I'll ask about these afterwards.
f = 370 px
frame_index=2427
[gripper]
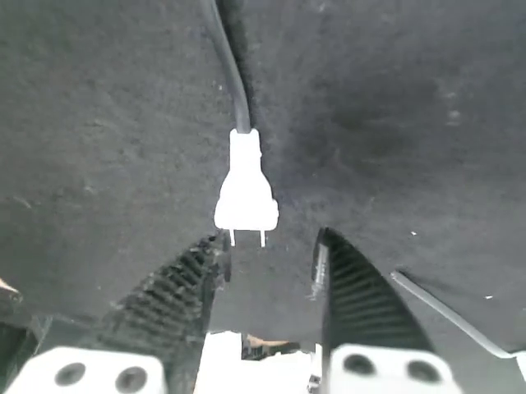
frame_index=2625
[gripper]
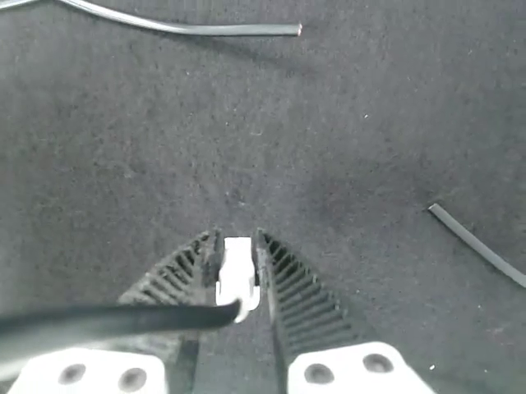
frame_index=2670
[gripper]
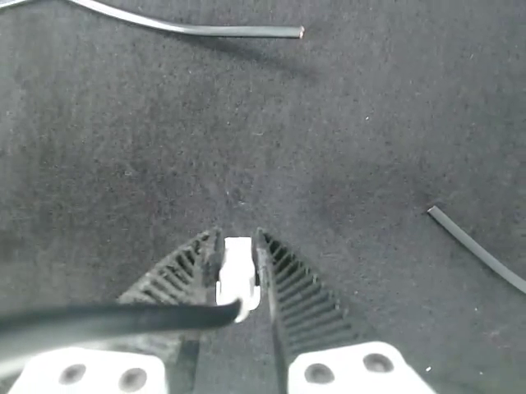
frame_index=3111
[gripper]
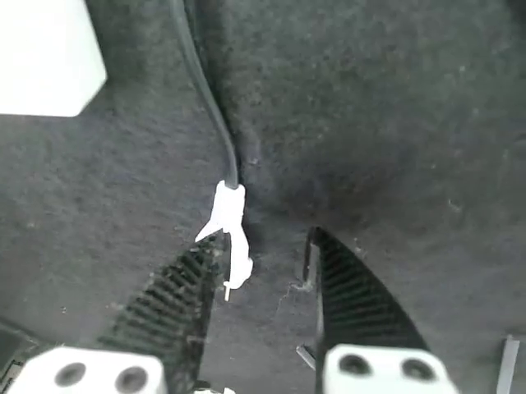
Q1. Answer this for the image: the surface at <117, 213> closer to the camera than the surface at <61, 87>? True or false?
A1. false

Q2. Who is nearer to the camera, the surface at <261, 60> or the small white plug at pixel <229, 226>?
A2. the surface at <261, 60>

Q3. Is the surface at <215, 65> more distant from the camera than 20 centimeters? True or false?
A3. false

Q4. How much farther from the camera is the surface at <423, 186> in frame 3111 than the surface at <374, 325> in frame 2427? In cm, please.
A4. 2.7 centimeters

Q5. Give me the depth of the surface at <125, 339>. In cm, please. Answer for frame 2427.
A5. 8.3 centimeters

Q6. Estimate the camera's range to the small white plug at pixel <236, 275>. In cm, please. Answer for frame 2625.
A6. 11.7 centimeters

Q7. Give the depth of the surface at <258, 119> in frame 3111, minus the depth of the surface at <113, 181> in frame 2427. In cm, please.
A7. -4.4 centimeters

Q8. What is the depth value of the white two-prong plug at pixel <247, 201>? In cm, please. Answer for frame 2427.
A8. 12.4 centimeters

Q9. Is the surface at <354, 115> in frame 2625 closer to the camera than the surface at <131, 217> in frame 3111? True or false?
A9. false

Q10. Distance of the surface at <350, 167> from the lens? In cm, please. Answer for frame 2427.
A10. 13.9 centimeters

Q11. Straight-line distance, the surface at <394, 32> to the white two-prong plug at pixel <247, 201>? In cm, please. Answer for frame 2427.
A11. 6.6 centimeters

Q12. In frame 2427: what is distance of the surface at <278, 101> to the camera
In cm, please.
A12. 12.1 centimeters

